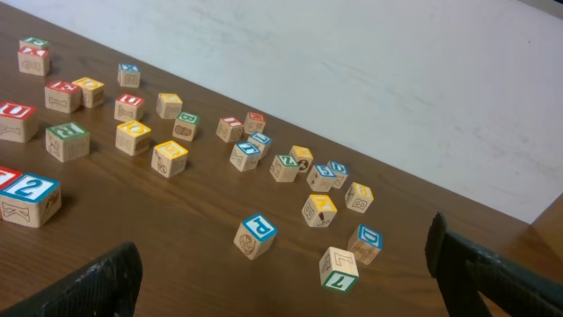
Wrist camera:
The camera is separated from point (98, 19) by 59.4 cm.
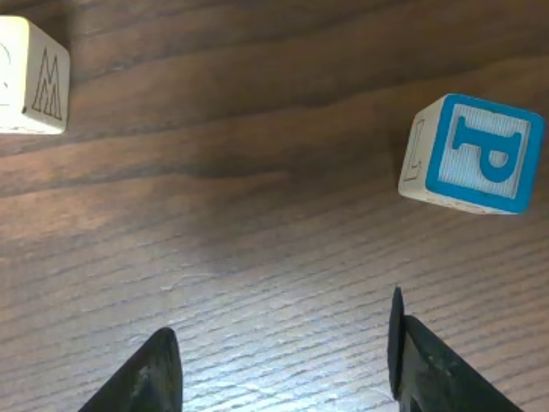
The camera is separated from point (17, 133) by 16.5 cm.
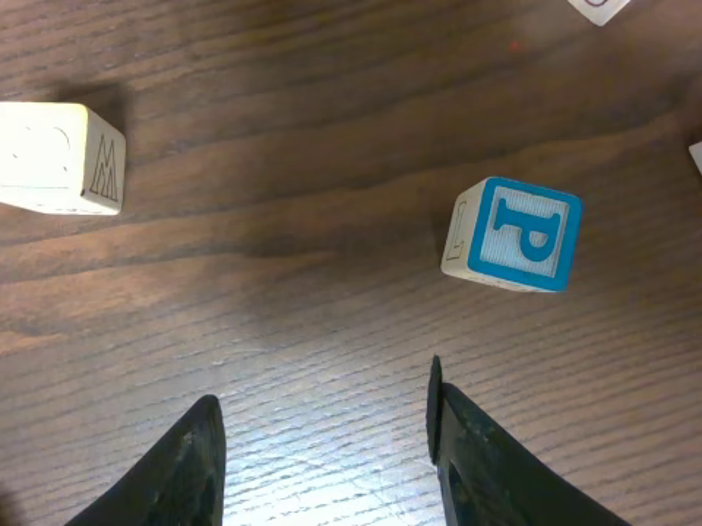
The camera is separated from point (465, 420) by 7.9 cm.
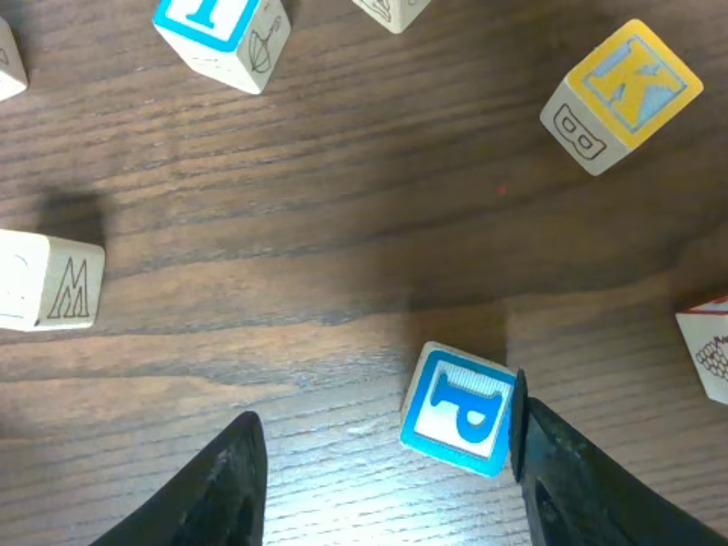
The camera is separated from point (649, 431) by 16.2 cm.
